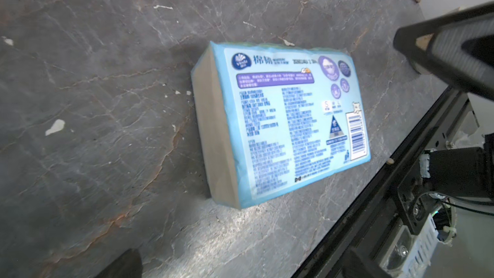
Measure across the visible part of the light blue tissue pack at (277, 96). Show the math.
Physical span ~ 9.6 cm
Edge pixels: (269, 44), (292, 190)
Span in the image = sqrt((292 - 269)**2 + (190 - 44)**2) = 148 px
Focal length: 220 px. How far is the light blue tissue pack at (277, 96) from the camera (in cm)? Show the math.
Distance from the camera = focal length * physical span / span in the image = 220 * 9.6 / 148 = 14.3 cm
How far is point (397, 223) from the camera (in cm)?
28.7
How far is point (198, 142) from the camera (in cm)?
17.7
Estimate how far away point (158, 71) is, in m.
0.17
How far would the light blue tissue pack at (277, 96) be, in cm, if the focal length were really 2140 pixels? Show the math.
Distance from the camera = focal length * physical span / span in the image = 2140 * 9.6 / 148 = 138.8 cm
